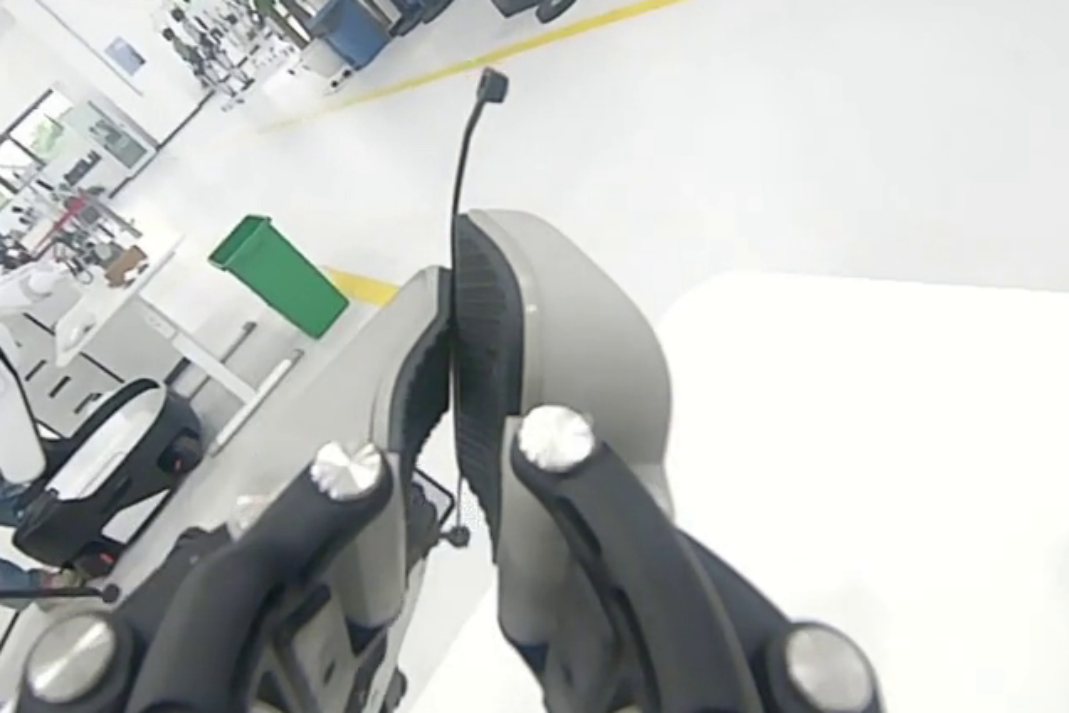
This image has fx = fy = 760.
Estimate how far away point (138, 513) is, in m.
2.708
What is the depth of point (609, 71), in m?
2.682
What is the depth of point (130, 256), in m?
2.693
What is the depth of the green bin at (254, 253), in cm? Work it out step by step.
True size ≈ 48.5 cm
Opposite edges: (232, 232), (330, 324)
Size in pixels = √((330 − 232)² + (324 − 232)²) = 134 px
Depth = focal length × true size / size in pixels = 760 × 48.5 / 134 = 275.1 cm
